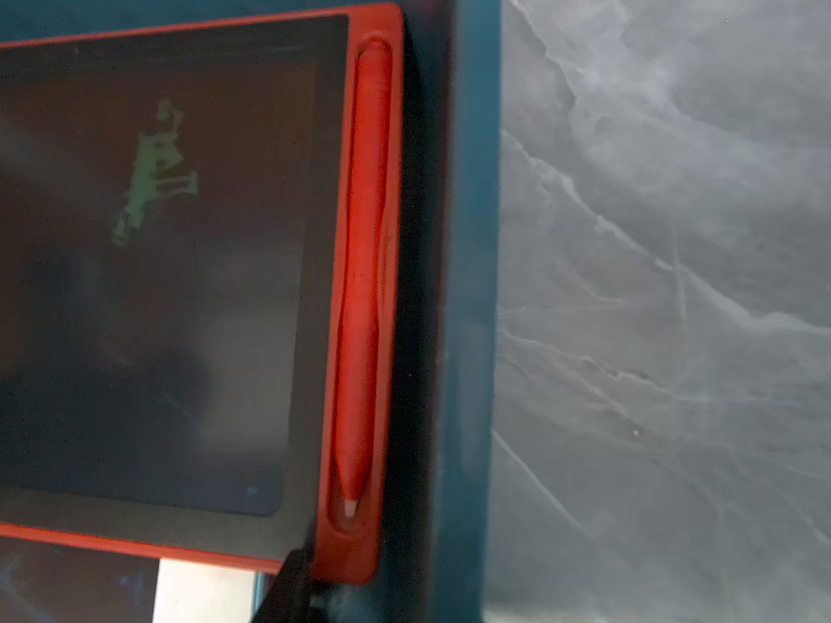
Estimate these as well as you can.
- To decrease the gap between the red-framed writing tablet at pixel (48, 268) and the white-framed tablet at pixel (188, 616) by moving only the red-framed writing tablet at pixel (48, 268), do I sweep it left or right in the image?
1) left
2) right
- 2
- When the red-framed writing tablet at pixel (48, 268) is pulled away from the red stylus at pixel (365, 236), which side of the red-framed writing tablet at pixel (48, 268) goes last, right or left?
1) left
2) right
- 2
- Which way, left or right in the image, would the white-framed tablet at pixel (188, 616) be shoved if the red stylus at pixel (365, 236) were pushed straight into it?
1) left
2) right
- 1
